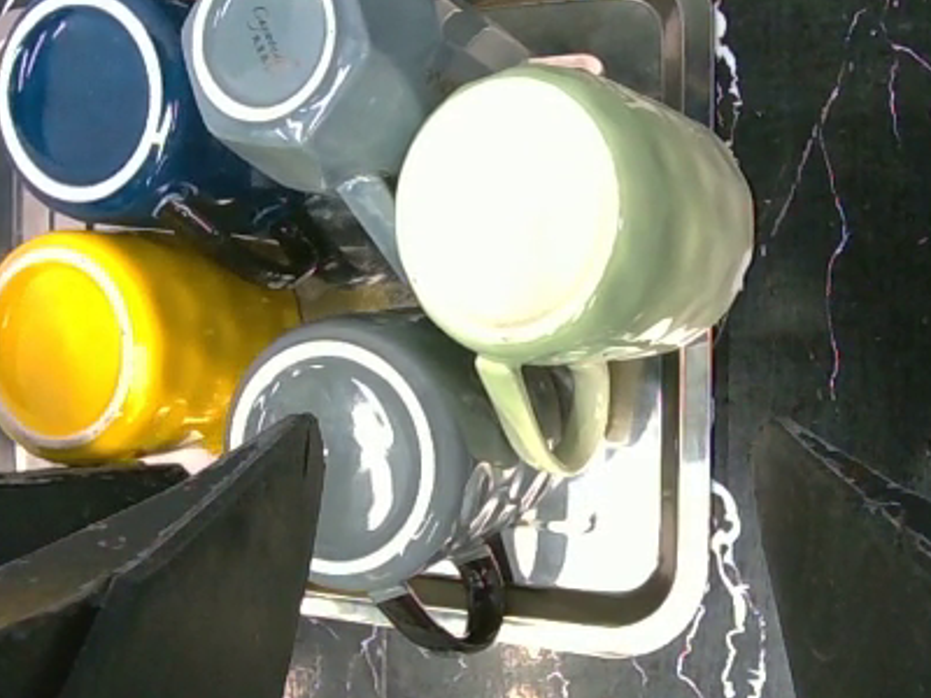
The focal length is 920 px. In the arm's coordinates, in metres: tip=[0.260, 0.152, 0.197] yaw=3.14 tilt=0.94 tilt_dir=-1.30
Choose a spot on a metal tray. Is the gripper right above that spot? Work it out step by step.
Metal tray: pixel (613, 552)
Going straight down, the gripper lands at: (725, 385)
Offset right in the picture: about -0.043 m
Offset up in the picture: about -0.061 m
Picture right, in the arm's axes = (cos(yaw), sin(yaw)) = (cos(3.14), sin(3.14)) = (-1.000, 0.002)
Picture up, in the arm's axes = (-sin(yaw), cos(yaw)) = (-0.002, -1.000)
Move = offset right * picture right + offset up * picture up = -0.043 * (-1.000, 0.002) + (-0.061) * (-0.002, -1.000) = (0.043, 0.061) m
Goal = tip + move = (0.260, 0.152) + (0.043, 0.061) = (0.303, 0.213) m
Length of the move = sqrt(0.043^2 + 0.061^2) = 0.075 m
Lined up (within 0.02 m)? 0.075 >= 0.02, so no
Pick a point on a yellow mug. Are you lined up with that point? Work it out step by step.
Yellow mug: pixel (115, 343)
Going straight down, the gripper lands at: (725, 385)
Offset right in the picture: about -0.183 m
Offset up in the picture: about 0.017 m
Picture right, in the arm's axes = (cos(yaw), sin(yaw)) = (cos(3.14), sin(3.14)) = (-1.000, 0.002)
Picture up, in the arm's axes = (-sin(yaw), cos(yaw)) = (-0.002, -1.000)
Move = offset right * picture right + offset up * picture up = -0.183 * (-1.000, 0.002) + 0.017 * (-0.002, -1.000) = (0.183, -0.017) m
Goal = tip + move = (0.260, 0.152) + (0.183, -0.017) = (0.443, 0.135) m
Length of the move = sqrt(0.183^2 + (-0.017)^2) = 0.184 m
Lined up (within 0.02 m)? 0.184 >= 0.02, so no
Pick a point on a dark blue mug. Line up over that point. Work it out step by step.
Dark blue mug: pixel (105, 136)
Going straight down, the gripper lands at: (725, 385)
Offset right in the picture: about -0.187 m
Offset up in the picture: about 0.086 m
Picture right, in the arm's axes = (cos(yaw), sin(yaw)) = (cos(3.14), sin(3.14)) = (-1.000, 0.002)
Picture up, in the arm's axes = (-sin(yaw), cos(yaw)) = (-0.002, -1.000)
Move = offset right * picture right + offset up * picture up = -0.187 * (-1.000, 0.002) + 0.086 * (-0.002, -1.000) = (0.187, -0.086) m
Goal = tip + move = (0.260, 0.152) + (0.187, -0.086) = (0.447, 0.066) m
Length of the move = sqrt(0.187^2 + (-0.086)^2) = 0.206 m
Lined up before the move (within 0.02 m)? 0.206 >= 0.02, so no
